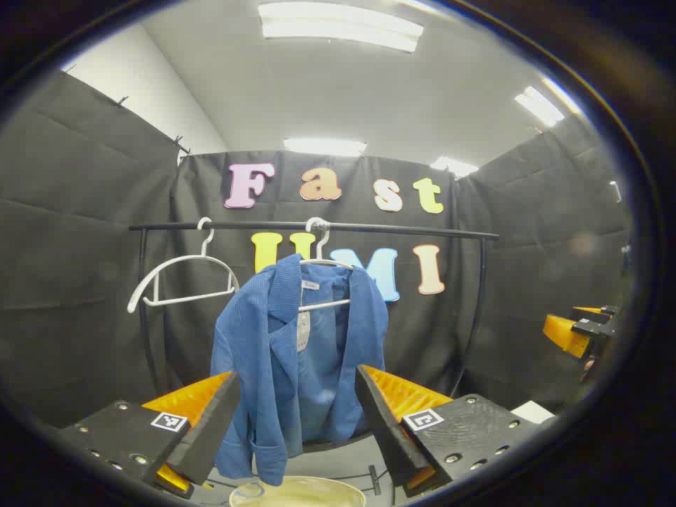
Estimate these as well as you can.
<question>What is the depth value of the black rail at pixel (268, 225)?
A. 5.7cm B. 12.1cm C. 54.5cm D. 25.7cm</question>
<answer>C. 54.5cm</answer>
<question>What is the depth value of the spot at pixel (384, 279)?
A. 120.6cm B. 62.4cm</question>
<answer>A. 120.6cm</answer>
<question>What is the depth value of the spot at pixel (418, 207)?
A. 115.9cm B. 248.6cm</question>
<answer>A. 115.9cm</answer>
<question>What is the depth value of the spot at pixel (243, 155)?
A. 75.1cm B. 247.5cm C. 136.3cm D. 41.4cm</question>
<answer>C. 136.3cm</answer>
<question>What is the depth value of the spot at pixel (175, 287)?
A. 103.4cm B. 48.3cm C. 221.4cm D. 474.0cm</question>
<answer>A. 103.4cm</answer>
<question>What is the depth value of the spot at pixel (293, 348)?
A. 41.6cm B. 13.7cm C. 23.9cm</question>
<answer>A. 41.6cm</answer>
